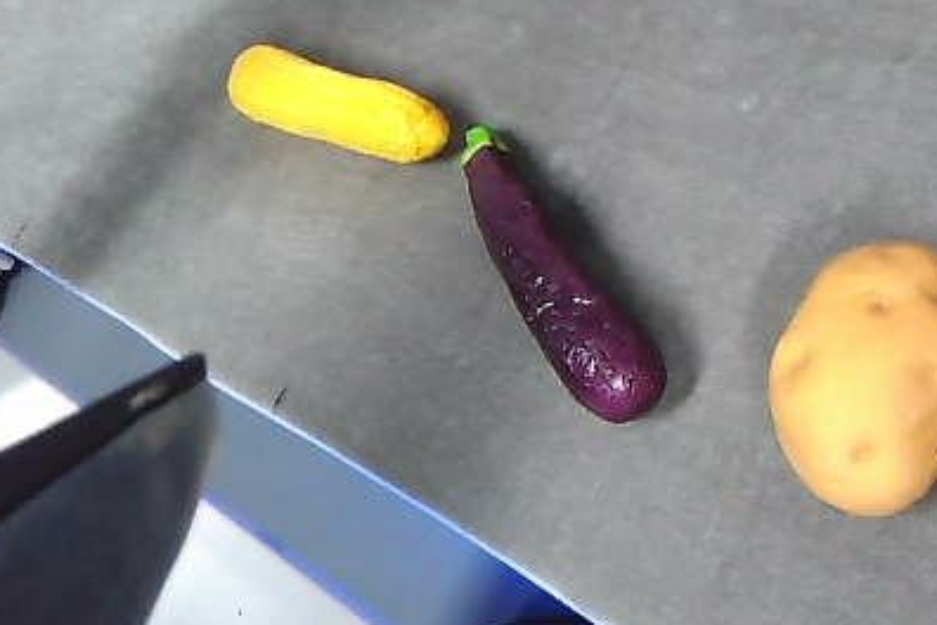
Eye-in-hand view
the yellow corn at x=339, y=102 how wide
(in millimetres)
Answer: It measures about 35 mm.
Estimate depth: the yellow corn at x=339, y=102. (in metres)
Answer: About 0.516 m.
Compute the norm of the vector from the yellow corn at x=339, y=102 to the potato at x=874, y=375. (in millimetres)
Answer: Somewhere around 292 mm.
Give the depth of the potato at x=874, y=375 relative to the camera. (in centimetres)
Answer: 34.3 cm.
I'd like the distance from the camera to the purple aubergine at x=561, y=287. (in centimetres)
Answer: It's roughly 42.2 cm from the lens.
